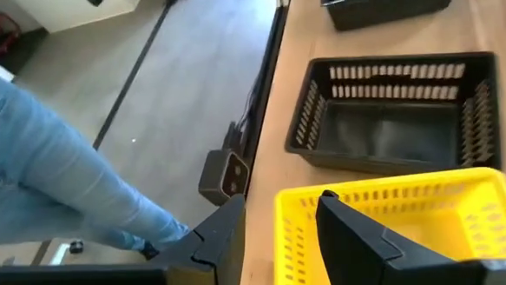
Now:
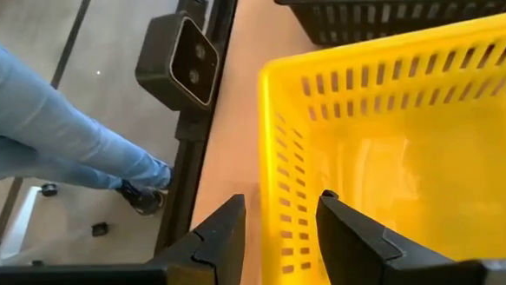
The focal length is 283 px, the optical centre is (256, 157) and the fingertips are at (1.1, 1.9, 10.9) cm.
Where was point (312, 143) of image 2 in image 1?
[310, 237]
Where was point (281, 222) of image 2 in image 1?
out of view
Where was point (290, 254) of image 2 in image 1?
out of view
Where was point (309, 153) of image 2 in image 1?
[307, 242]
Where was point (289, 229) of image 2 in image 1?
out of view
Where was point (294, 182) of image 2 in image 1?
[296, 263]
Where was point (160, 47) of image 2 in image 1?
[215, 172]
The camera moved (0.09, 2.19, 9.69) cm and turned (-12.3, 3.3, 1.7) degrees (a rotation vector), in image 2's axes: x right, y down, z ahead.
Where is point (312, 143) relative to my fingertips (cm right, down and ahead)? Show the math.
In image 1: (310, 237)
Lens distortion: small
Without the rotation = (310, 237) rotated by (12.3, -3.3, -1.7) degrees = (293, 172)
Parallax in y = 172 - 143 = 29 px
Pixels from centre = 172 - 157 = 15 px
Depth = (focal length * move down - pixels from centre * move ahead) / parallax = (283 * 2.19 - 15 * 9.69) / 29 = (619.77 - 145.35) / 29 = 474.42 / 29 = 16.4 cm
Right of the camera = (x - centre x) * depth / focal length = (312 - 256) * 16.4 / 283 = 3.2 cm
Down from the camera = (y - centre y) * depth / focal length = (143 - 157) * 16.4 / 283 = -0.8 cm
From the fingertips = (right, down, depth) - fingertips = (3.2, -0.8, 16.4) - (1.1, 1.9, 10.9) = (2.1, -2.7, 5.5) cm
Between the fingers? no
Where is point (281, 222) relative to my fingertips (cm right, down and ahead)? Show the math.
In image 1: out of view, so can't triangulate
Depth ~ 11.6 cm
Right of the camera = (x - centre x) * depth / focal length = (281 - 256) * 11.6 / 283 = 1.0 cm
Down from the camera = (y - centre y) * depth / focal length = (222 - 157) * 11.6 / 283 = 2.7 cm
From the fingertips = (right, down, depth) - fingertips = (1.0, 2.7, 11.6) - (1.1, 1.9, 10.9) = (-0.1, 0.8, 0.7) cm
Between the fingers? yes
